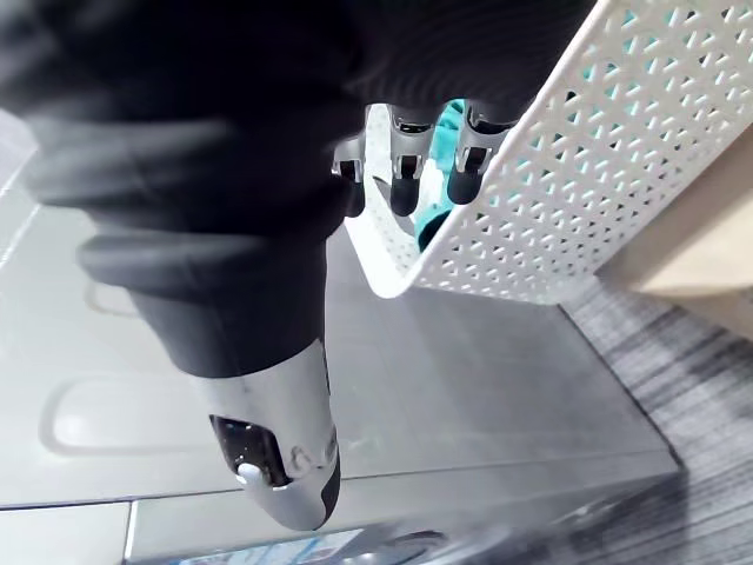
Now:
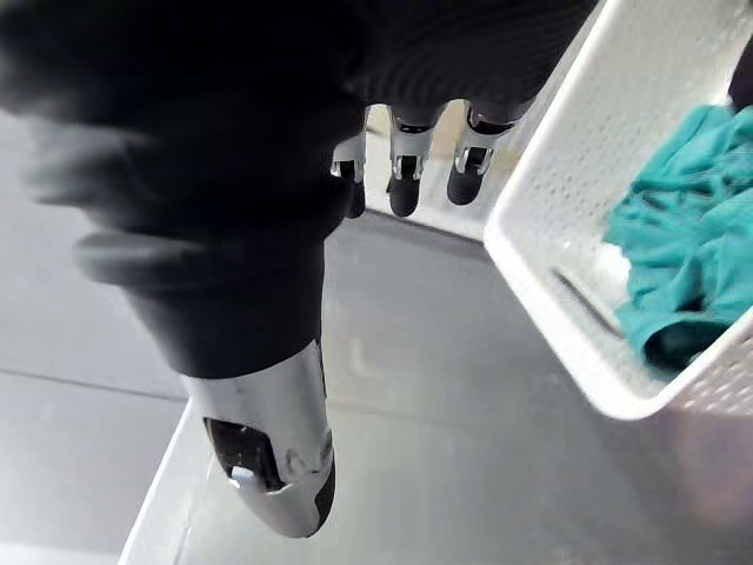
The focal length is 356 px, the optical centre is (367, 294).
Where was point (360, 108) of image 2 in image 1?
on the gripper
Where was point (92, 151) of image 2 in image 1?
on the gripper
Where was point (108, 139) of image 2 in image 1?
on the gripper
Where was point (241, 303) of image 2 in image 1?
on the gripper
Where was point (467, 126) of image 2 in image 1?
on the gripper
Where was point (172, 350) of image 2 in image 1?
on the gripper
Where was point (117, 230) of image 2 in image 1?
on the gripper
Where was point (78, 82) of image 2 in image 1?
on the gripper
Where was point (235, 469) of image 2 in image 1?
on the gripper
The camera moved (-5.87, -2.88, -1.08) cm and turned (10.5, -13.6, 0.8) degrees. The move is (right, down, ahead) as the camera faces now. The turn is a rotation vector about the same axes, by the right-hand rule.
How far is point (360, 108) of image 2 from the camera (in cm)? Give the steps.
Same point in image 1: it moves with the camera, so can't triangulate
Depth by eye: about 5.5 cm
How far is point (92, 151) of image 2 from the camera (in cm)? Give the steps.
Same point in image 1: it moves with the camera, so can't triangulate
Depth by eye: about 4.2 cm
